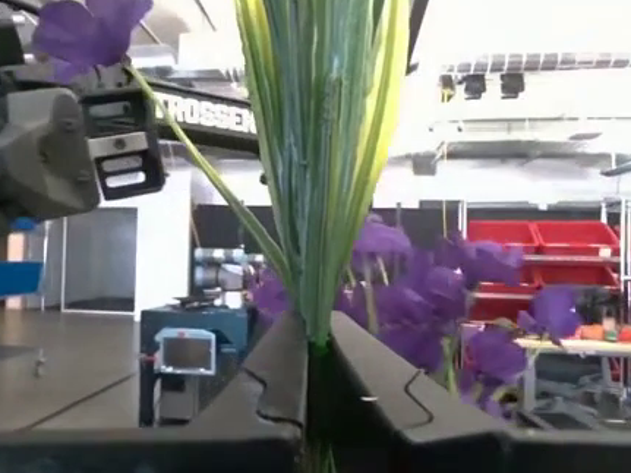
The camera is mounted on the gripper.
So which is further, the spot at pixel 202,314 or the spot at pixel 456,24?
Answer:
The spot at pixel 456,24
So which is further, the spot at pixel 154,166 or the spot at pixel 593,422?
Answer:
The spot at pixel 593,422
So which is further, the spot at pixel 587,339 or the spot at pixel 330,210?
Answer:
The spot at pixel 587,339
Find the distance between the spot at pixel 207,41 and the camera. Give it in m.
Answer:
About 3.81 m
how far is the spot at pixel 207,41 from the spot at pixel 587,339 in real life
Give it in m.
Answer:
About 3.36 m
